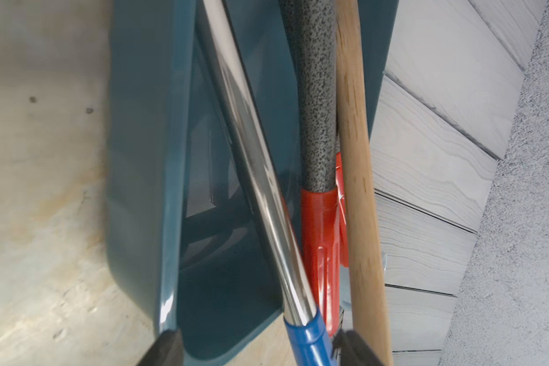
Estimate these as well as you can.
The lateral correction needed for the handle located at x=370, y=317 is to the right.
The approach-axis offset between the TCP and the handle located at x=370, y=317 is 0.04 metres.
